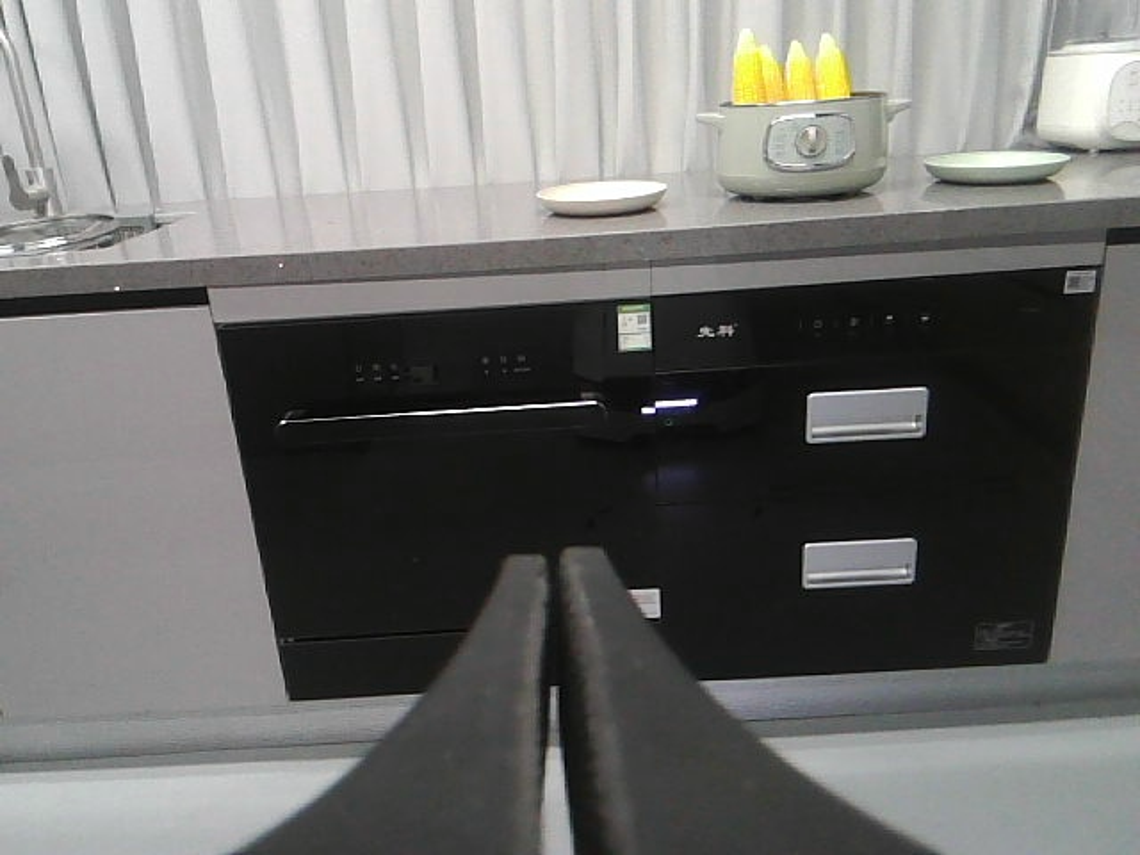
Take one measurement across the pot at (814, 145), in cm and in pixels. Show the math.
Actual span ≈ 23.0 cm
Edges: (718, 154), (886, 140)
Span in pixels = sqrt((886 - 718)^2 + (154 - 140)^2) = 169 px
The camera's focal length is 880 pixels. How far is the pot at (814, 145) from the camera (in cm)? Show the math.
Distance = focal length * actual span / span in pixels = 880 * 23.0 / 169 = 119.8 cm
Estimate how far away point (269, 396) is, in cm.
121.4
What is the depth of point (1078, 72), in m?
1.511
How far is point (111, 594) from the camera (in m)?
1.316
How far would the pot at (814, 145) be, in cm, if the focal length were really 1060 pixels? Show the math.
Distance = focal length * actual span / span in pixels = 1060 * 23.0 / 169 = 144.3 cm
